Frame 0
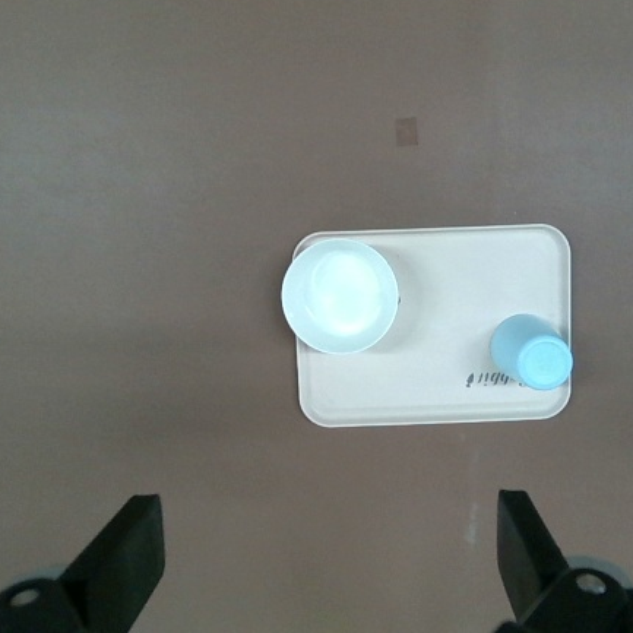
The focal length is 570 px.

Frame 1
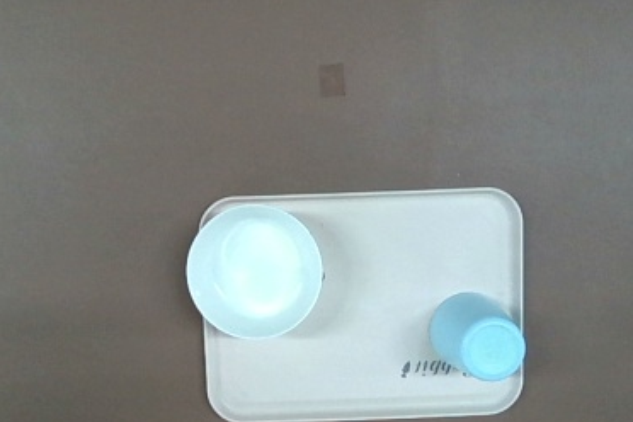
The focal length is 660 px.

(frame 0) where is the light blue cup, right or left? right
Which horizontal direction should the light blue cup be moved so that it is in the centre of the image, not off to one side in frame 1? left
